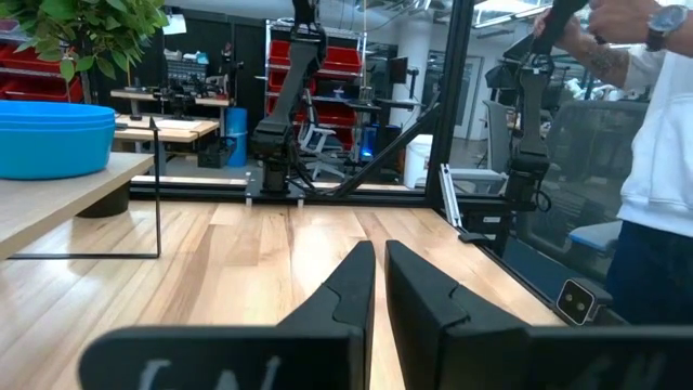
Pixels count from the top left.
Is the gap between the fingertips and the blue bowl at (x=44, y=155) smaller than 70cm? yes
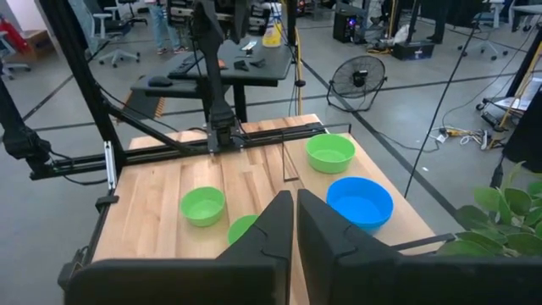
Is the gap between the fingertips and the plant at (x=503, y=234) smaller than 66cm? yes
